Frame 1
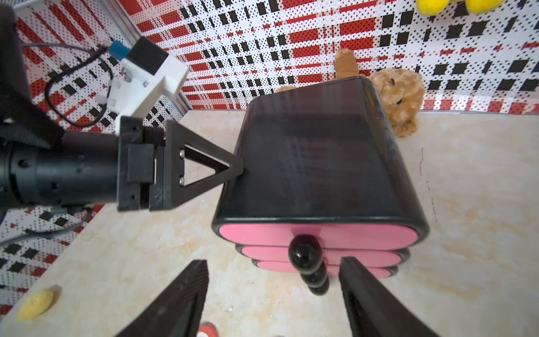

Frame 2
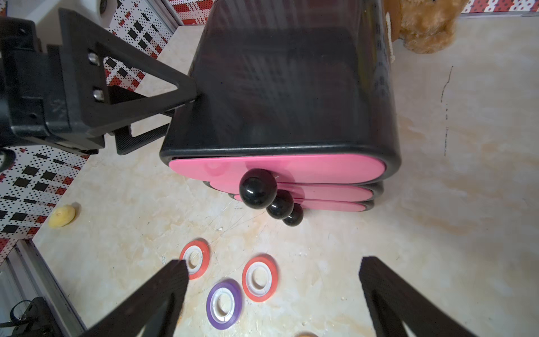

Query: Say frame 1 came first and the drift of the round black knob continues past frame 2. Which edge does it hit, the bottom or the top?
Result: The top
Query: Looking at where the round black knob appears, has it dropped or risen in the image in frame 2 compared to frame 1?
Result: Risen
